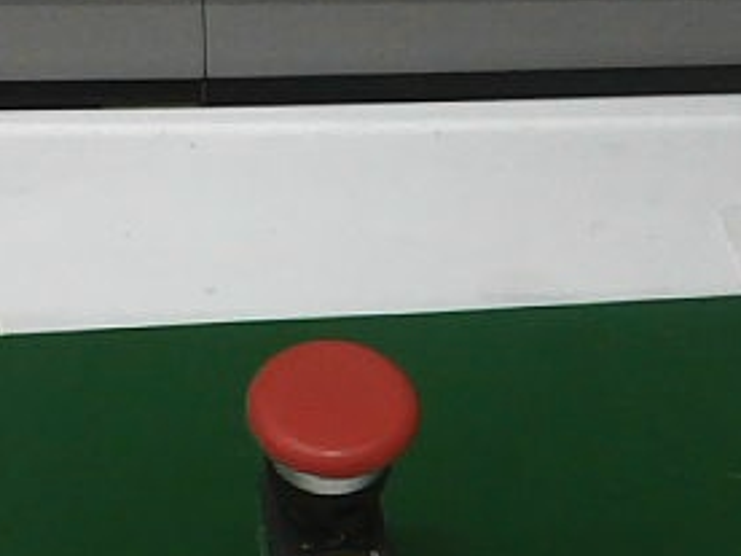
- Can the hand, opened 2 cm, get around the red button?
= No
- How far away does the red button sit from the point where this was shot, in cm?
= 28.1
